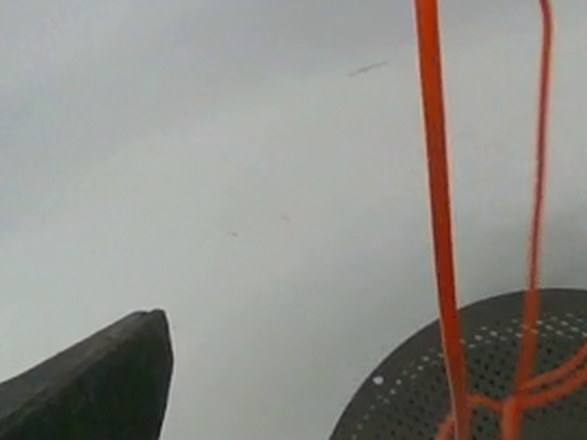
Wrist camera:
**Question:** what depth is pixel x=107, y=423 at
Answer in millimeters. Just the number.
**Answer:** 124

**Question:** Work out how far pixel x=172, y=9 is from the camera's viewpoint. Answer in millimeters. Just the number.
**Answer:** 523

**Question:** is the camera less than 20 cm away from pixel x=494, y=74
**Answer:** no

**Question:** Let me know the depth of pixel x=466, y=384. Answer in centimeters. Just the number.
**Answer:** 33

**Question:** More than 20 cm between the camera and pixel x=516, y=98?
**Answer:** yes

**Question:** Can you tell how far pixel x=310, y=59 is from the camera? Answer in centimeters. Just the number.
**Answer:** 49

